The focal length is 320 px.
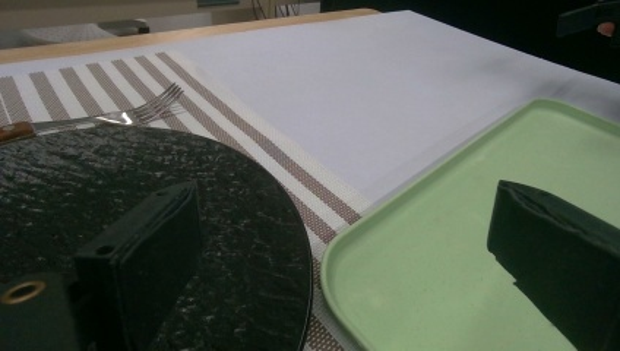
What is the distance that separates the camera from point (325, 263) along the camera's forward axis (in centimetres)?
16.0

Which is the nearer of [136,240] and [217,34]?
[136,240]

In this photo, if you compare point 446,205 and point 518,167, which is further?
point 518,167

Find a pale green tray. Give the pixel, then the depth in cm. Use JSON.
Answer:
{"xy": [452, 247], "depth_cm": 19.3}

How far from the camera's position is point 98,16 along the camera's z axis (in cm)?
116.7

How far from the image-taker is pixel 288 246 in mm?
158

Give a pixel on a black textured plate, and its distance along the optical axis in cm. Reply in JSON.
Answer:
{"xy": [110, 190], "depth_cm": 18.0}

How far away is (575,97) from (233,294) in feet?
1.624

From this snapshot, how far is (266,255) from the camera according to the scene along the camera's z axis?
15.6 centimetres

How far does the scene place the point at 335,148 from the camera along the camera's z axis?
0.261 m

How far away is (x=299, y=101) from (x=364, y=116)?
66 millimetres

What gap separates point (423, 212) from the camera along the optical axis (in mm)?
212

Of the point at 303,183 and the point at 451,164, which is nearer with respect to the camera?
the point at 303,183

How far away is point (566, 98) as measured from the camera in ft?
1.328

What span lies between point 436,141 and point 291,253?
0.647ft

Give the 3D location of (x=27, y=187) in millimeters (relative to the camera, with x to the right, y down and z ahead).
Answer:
(-150, 6, 167)

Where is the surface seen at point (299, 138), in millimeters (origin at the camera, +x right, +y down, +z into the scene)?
(-10, -31, 265)

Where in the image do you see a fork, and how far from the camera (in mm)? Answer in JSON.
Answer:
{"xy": [138, 113], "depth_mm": 262}

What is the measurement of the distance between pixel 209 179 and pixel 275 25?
36.8 centimetres

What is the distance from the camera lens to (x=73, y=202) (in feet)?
0.559
